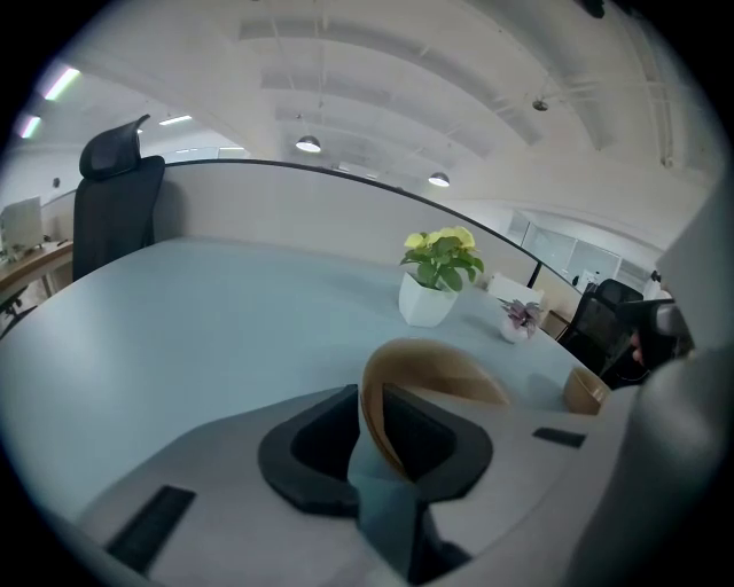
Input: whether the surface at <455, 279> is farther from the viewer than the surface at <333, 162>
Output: No
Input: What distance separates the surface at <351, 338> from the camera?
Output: Close to 198 mm.
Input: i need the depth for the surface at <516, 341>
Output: I'd estimate 277 mm.
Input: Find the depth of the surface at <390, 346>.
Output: The camera is 132 mm from the surface at <390, 346>.
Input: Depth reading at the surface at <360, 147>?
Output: The camera is 4145 mm from the surface at <360, 147>.
